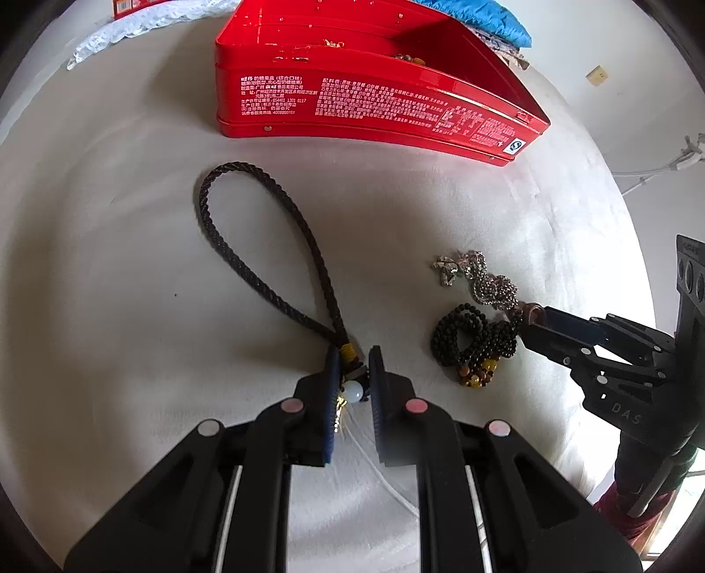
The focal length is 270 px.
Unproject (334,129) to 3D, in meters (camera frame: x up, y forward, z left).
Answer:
(0.104, 0.153, 0.012)

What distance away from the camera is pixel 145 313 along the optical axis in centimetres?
10.5

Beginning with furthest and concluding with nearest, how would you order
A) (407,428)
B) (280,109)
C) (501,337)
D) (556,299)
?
(556,299) → (501,337) → (280,109) → (407,428)

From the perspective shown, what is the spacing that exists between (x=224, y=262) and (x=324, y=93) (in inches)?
4.24

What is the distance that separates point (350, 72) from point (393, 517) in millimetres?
245

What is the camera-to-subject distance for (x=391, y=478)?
11.7 cm

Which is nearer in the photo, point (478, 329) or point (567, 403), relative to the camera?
point (478, 329)

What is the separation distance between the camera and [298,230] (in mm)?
137

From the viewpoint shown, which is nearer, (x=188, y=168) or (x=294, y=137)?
(x=188, y=168)

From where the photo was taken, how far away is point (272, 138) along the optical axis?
0.485 ft

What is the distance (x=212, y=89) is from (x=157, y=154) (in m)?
0.074

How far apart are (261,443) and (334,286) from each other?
0.285ft

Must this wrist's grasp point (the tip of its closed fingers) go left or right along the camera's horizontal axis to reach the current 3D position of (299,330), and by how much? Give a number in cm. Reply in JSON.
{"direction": "left", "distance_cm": 2.6}

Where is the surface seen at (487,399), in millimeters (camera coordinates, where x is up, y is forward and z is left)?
(-68, 144, -83)

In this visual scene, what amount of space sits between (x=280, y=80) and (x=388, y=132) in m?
0.082

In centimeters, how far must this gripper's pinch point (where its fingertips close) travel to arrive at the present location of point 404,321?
3.4

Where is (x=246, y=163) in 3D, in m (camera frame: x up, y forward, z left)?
(0.073, 0.136, 0.062)

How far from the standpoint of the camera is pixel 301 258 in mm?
134

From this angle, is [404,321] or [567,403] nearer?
[404,321]

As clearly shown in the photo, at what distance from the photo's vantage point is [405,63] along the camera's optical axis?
0.106 m

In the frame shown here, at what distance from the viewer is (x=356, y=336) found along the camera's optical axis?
13.2cm

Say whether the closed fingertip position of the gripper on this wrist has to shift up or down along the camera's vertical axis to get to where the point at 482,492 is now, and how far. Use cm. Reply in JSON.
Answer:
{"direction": "down", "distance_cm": 2.3}

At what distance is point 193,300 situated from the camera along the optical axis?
11.4cm

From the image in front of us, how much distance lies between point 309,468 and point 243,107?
0.640ft

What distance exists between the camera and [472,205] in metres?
0.179

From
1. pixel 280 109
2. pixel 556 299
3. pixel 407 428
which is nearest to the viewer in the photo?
pixel 407 428

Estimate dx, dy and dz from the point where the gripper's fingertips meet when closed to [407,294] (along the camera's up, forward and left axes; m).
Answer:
(0.032, 0.015, -0.029)
